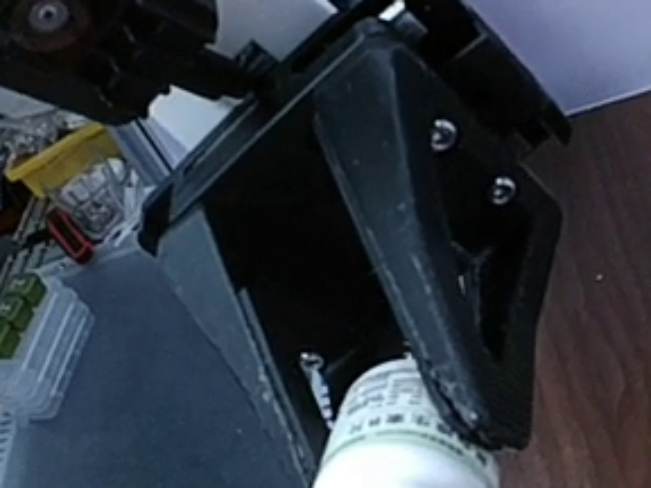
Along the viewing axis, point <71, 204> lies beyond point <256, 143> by 754 mm.
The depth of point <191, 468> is 581 mm.
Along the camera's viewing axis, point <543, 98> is 179 mm out.
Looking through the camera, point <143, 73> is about 146 mm away.
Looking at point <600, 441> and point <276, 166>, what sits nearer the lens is point <276, 166>.
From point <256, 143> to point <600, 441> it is 369 mm.
